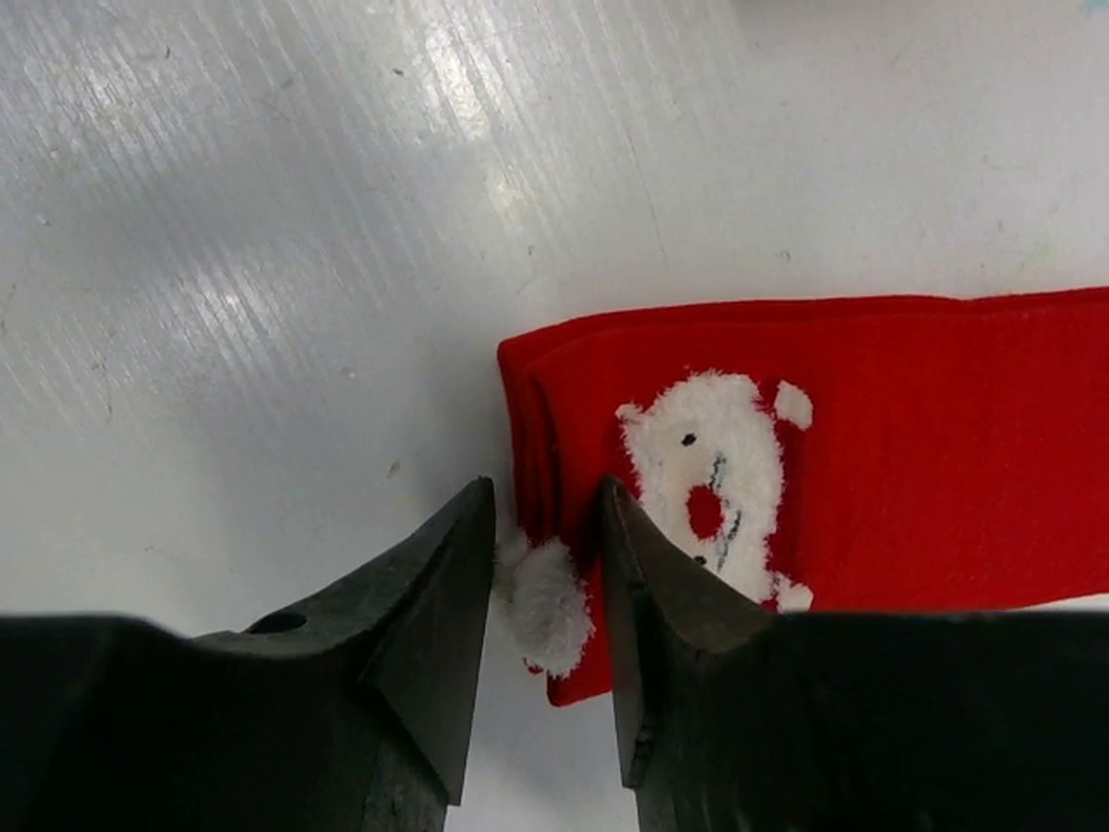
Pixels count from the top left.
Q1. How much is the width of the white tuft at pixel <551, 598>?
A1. About 1.9 centimetres

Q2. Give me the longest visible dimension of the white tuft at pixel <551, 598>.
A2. About 3.0 centimetres

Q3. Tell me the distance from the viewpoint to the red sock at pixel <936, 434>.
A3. About 15.9 centimetres

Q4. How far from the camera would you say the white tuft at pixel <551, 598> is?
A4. About 14.5 centimetres

